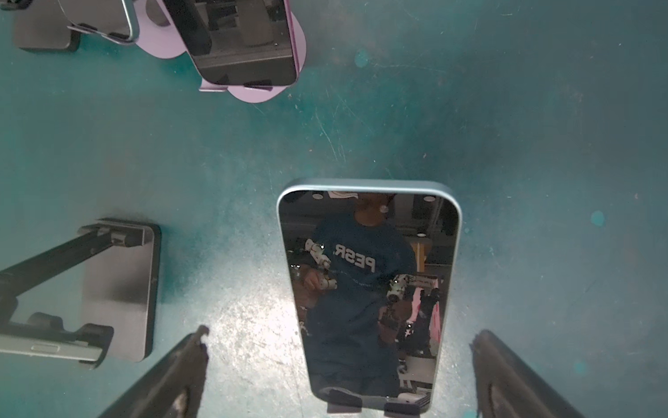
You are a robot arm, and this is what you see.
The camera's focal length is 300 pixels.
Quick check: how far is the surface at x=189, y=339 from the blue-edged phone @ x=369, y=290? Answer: 7.2cm.
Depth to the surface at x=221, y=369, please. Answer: 27.8cm.
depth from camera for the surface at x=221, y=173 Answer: 26.7cm.
